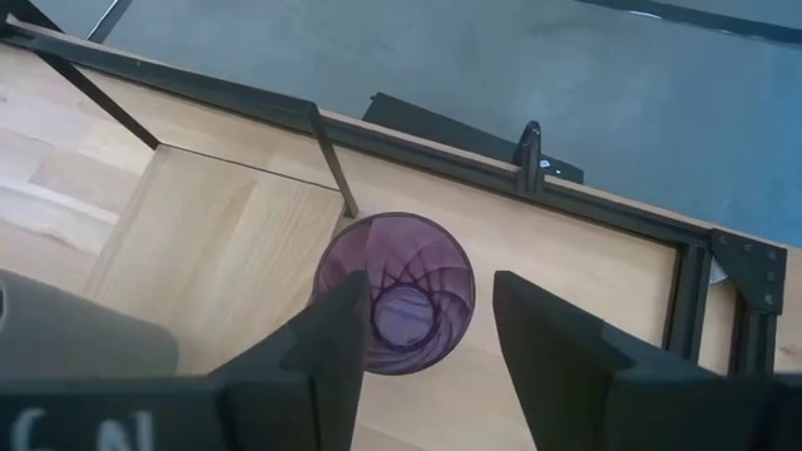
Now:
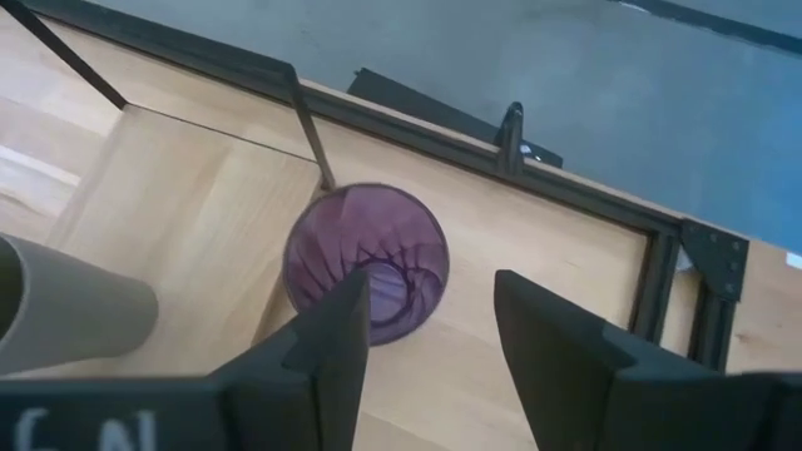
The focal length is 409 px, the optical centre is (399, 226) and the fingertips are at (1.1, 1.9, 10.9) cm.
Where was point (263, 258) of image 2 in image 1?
[290, 289]
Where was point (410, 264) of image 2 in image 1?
[435, 288]
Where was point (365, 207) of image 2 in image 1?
[389, 235]
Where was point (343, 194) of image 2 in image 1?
[368, 225]
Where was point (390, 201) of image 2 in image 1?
[413, 227]
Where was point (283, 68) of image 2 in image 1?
[307, 107]
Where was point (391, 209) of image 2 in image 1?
[414, 235]
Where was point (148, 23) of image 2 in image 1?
[180, 72]
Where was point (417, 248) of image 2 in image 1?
[442, 272]
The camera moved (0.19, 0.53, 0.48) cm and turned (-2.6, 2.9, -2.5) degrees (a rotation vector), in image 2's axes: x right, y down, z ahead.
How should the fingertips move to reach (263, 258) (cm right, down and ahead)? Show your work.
Same point in image 1: (290, 289)
Lens distortion: small
With the camera's turn undone = (290, 289) rotated by (2.6, -2.9, 2.5) degrees = (266, 266)
Shift in y = 266 - 258 = 8 px, too small to triangulate
Depth: about 33.6 cm
Right of the camera = (x - centre x) * depth / focal length = (263 - 399) * 33.6 / 409 = -11.2 cm
Down from the camera = (y - centre y) * depth / focal length = (258 - 226) * 33.6 / 409 = 2.6 cm
From the fingertips = (right, down, depth) - fingertips = (-11.2, 2.6, 33.6) - (1.1, 1.9, 10.9) = (-12.3, 0.7, 22.7) cm
Between the fingers? no
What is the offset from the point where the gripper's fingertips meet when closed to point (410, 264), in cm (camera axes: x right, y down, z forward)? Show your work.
Same point in image 1: (435, 288)
Lens distortion: small
With the camera's turn undone = (435, 288) rotated by (2.6, -2.9, 2.5) degrees = (412, 270)
Shift in y = 270 - 264 = 6 px, too small to triangulate
Depth: about 23.5 cm
Right of the camera = (x - centre x) * depth / focal length = (410 - 399) * 23.5 / 409 = 0.6 cm
Down from the camera = (y - centre y) * depth / focal length = (264 - 226) * 23.5 / 409 = 2.2 cm
From the fingertips = (right, down, depth) - fingertips = (0.6, 2.2, 23.5) - (1.1, 1.9, 10.9) = (-0.5, 0.3, 12.6) cm
Between the fingers? no
